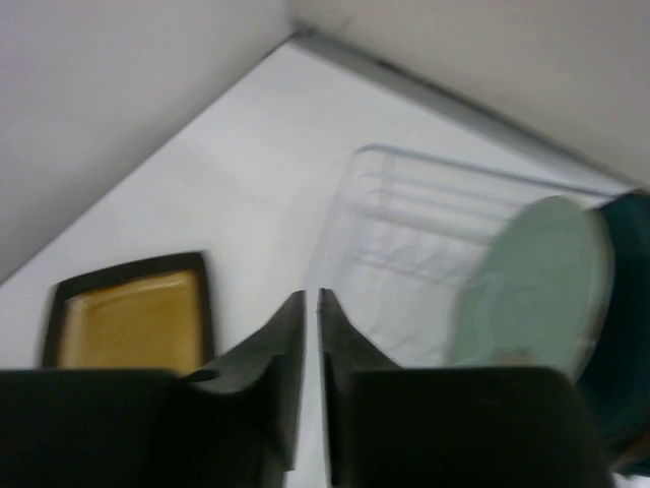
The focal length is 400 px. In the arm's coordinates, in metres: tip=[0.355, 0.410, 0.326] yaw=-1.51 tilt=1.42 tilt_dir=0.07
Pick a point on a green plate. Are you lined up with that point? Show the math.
Green plate: pixel (533, 302)
Where the gripper would land if lowered straight down: (348, 418)
Error right in the image: about 0.164 m
Error up in the image: about 0.073 m
Image right, in the arm's axes = (cos(yaw), sin(yaw)) = (cos(-1.51), sin(-1.51)) = (0.061, -0.998)
Image up, in the arm's axes = (-sin(yaw), cos(yaw)) = (0.998, 0.061)
Move = error right * image right + error up * image up = 0.164 * (0.061, -0.998) + 0.073 * (0.998, 0.061) = (0.083, -0.159) m
Target = tip + move = (0.355, 0.410) + (0.083, -0.159) = (0.438, 0.251) m
Distance to move = sqrt(0.083^2 + (-0.159)^2) = 0.179 m
Lined up (within 0.02 m)? 0.179 >= 0.02, so no
